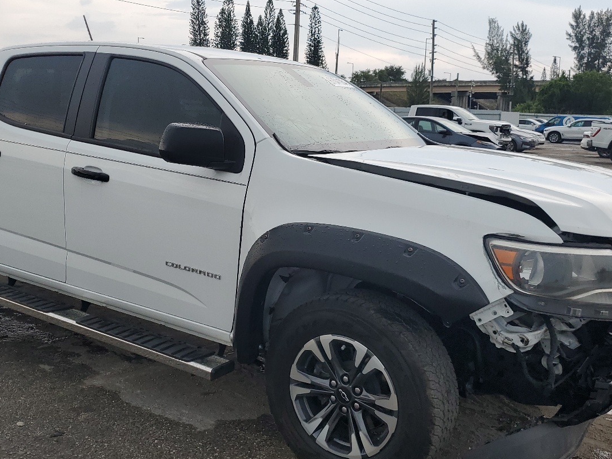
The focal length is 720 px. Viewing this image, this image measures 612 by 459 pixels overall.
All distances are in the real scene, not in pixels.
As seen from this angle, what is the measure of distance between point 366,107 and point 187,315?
169cm

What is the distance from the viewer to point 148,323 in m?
5.10

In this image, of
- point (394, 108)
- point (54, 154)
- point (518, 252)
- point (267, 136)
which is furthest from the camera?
point (394, 108)

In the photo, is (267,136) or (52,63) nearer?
(267,136)

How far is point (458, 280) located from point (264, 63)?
6.38ft

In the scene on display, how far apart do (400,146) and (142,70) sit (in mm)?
1439

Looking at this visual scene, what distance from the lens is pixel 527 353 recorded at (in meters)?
2.76

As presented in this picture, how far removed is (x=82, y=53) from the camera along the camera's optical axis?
13.4 feet

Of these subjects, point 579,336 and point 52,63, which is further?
point 52,63

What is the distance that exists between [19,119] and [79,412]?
178 cm

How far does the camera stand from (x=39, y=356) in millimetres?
4476

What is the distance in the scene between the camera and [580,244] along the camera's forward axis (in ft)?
8.83

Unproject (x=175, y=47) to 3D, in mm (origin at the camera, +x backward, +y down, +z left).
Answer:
(-3882, -981, 706)

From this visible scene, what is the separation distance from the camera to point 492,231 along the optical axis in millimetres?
2698

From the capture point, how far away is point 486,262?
2.69 m

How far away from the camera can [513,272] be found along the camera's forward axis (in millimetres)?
2650

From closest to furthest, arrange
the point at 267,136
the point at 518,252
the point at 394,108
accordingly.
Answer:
the point at 518,252 → the point at 267,136 → the point at 394,108

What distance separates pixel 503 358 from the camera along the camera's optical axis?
2.79m

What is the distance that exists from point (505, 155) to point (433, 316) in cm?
132

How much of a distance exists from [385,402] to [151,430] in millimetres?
1315

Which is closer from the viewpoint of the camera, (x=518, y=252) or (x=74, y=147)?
(x=518, y=252)

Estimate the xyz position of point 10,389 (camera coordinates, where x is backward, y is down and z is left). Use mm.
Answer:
(-3940, 898, 1660)

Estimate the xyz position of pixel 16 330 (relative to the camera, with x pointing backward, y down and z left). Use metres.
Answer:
(-4.94, 0.71, 2.03)
